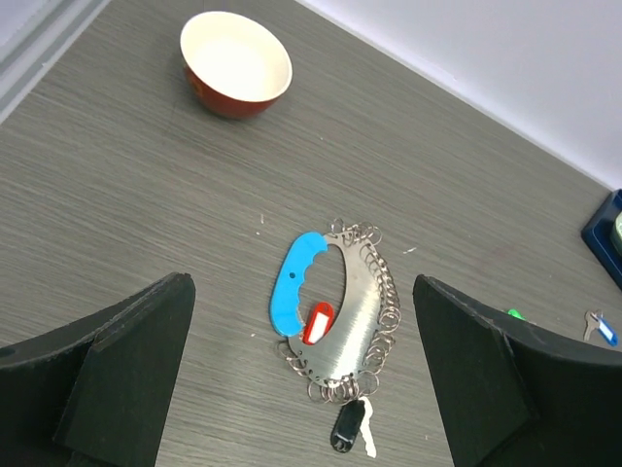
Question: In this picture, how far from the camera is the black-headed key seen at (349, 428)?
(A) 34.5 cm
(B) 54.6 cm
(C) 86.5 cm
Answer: (A) 34.5 cm

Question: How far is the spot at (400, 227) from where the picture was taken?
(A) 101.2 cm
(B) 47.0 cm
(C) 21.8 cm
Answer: (B) 47.0 cm

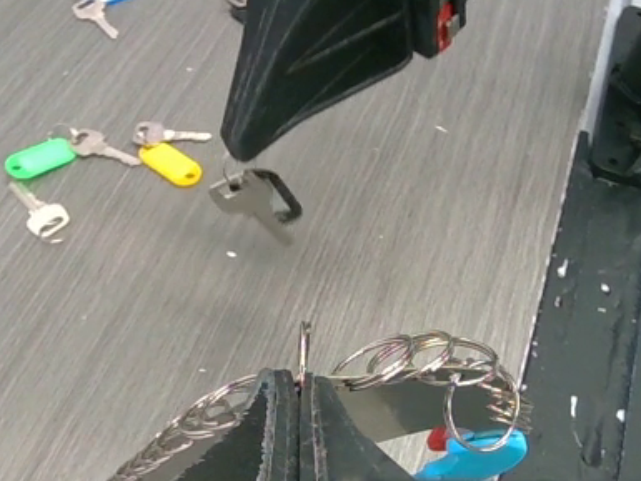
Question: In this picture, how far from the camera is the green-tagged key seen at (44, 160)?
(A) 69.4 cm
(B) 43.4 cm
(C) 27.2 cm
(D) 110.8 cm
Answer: (B) 43.4 cm

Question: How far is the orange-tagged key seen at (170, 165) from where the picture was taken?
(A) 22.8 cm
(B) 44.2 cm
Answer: (B) 44.2 cm

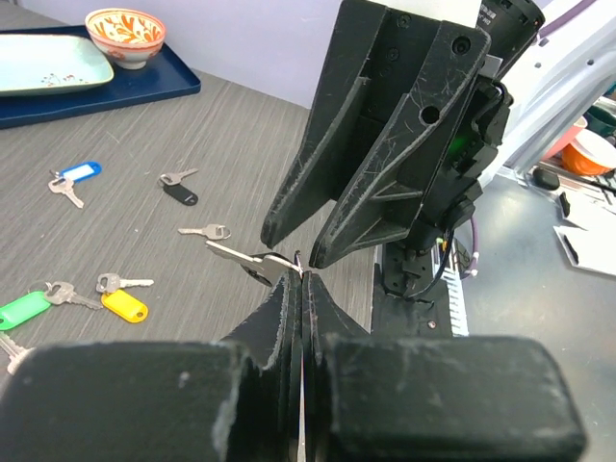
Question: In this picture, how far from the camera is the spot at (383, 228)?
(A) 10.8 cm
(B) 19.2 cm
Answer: (B) 19.2 cm

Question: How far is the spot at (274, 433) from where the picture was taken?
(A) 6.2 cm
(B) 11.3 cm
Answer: (A) 6.2 cm

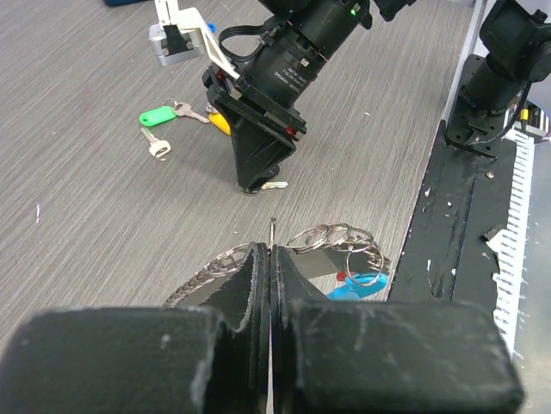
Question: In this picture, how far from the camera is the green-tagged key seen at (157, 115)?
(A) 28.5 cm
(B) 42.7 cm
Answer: (B) 42.7 cm

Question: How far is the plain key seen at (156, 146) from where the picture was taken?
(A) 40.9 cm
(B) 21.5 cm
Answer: (A) 40.9 cm

